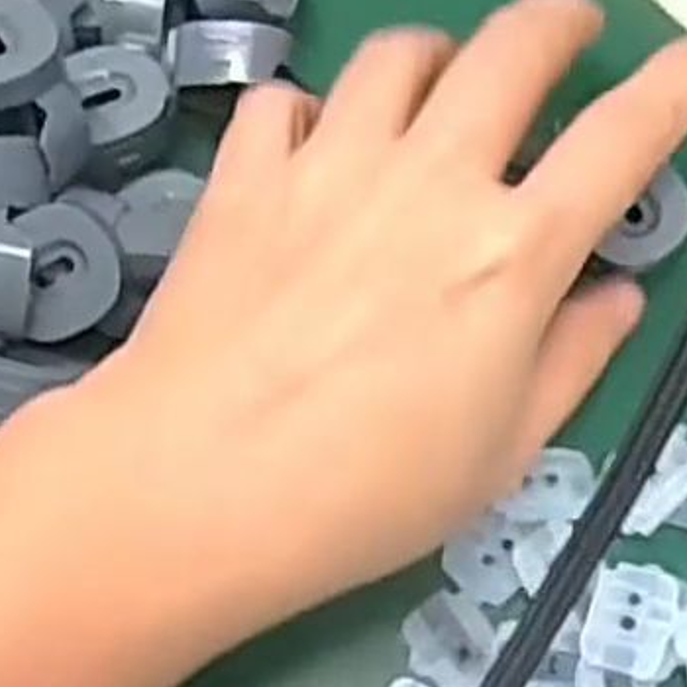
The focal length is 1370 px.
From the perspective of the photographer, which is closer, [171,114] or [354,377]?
[354,377]

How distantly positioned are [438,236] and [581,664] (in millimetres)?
88

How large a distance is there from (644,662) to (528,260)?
8.1cm

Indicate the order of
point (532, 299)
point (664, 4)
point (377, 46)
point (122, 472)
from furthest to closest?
1. point (664, 4)
2. point (377, 46)
3. point (532, 299)
4. point (122, 472)

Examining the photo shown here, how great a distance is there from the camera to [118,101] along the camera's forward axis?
298 millimetres

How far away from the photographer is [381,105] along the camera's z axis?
26.9cm

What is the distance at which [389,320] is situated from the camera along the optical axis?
0.236 m

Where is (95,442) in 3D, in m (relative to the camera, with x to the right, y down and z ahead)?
(-0.041, 0.017, 0.227)

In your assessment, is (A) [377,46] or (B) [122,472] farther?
(A) [377,46]

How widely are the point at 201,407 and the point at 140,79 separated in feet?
0.331

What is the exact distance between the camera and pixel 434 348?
9.35 inches

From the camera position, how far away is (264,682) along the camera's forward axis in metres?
0.268

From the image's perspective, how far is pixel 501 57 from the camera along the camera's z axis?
0.269 m

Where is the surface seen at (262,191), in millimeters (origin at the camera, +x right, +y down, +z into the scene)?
(-15, -29, 259)

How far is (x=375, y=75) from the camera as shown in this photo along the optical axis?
0.276 metres

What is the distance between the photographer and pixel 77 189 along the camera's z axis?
28.7 cm

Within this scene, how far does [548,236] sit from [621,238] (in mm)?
46

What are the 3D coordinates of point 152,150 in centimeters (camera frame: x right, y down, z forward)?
(-4.2, -4.3, 30.6)

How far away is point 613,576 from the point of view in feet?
0.887

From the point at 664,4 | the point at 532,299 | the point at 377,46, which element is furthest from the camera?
the point at 664,4

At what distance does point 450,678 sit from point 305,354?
0.077m

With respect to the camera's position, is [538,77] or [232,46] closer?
[538,77]

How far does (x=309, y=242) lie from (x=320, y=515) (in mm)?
50
